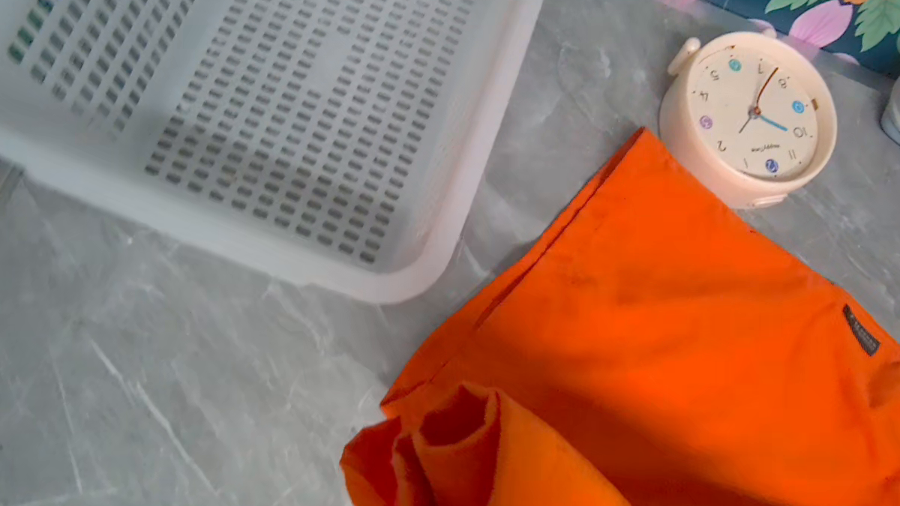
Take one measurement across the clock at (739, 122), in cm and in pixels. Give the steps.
Actual span ≈ 13.3 cm
Endpoints: (694, 176), (798, 52)
Span in the image = √((798 − 694)² + (176 − 52)²) = 162 px
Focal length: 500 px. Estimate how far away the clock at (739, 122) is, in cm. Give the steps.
Depth = focal length × actual span / span in the image = 500 × 13.3 / 162 = 41.0 cm
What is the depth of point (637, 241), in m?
0.380
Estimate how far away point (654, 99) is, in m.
0.420
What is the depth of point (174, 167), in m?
0.357
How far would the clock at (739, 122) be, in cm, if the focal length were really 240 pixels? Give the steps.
Depth = focal length × actual span / span in the image = 240 × 13.3 / 162 = 19.7 cm
